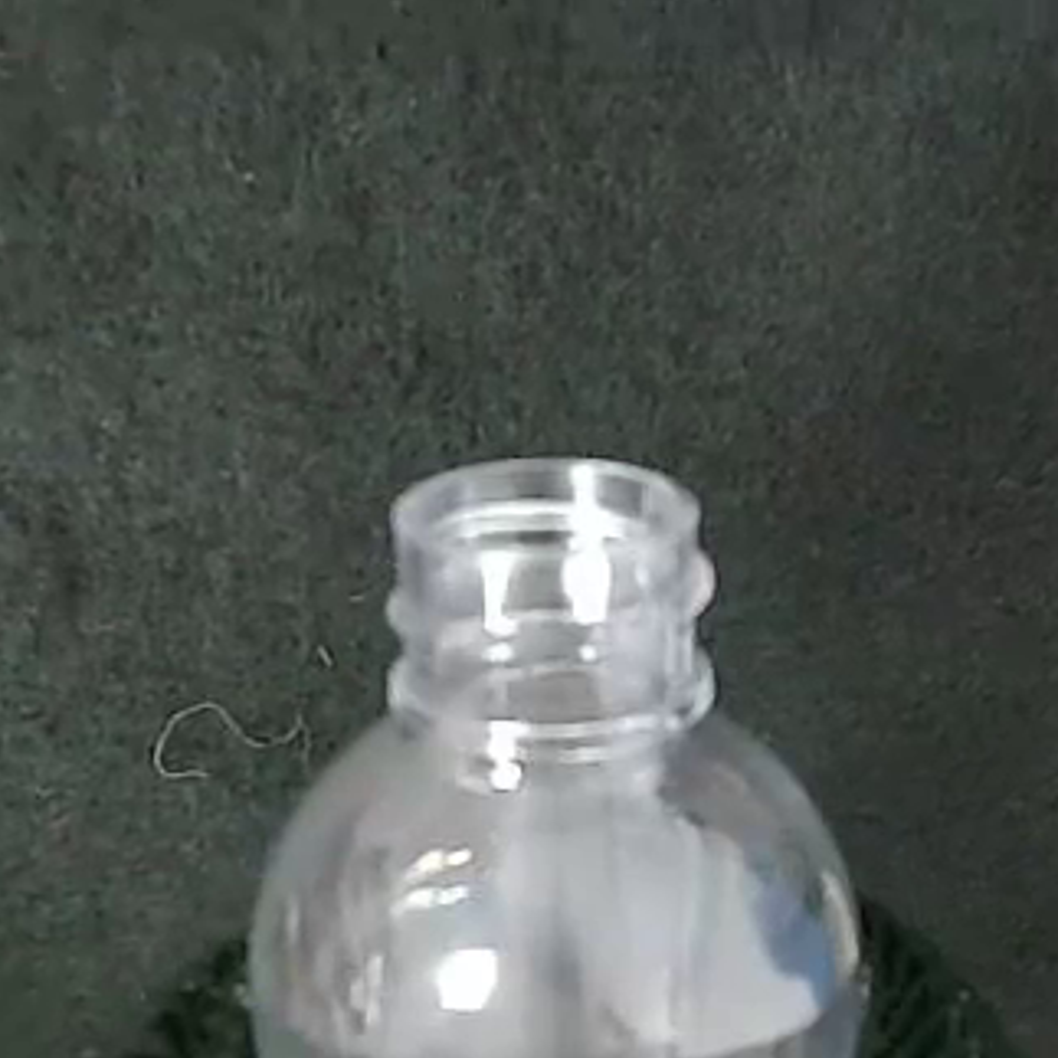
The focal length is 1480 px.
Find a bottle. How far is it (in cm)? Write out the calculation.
Position in the image: (561, 1000)
Opposite edges: (257, 1008), (859, 1008)
Size in the image = 859 - 257 = 602 px
True size ≈ 4.6 cm
Distance = focal length · true size / size in the image = 1480 · 4.6 / 602 = 11.3 cm
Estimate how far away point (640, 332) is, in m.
0.158
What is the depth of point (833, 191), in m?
0.153
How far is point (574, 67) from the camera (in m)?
0.148
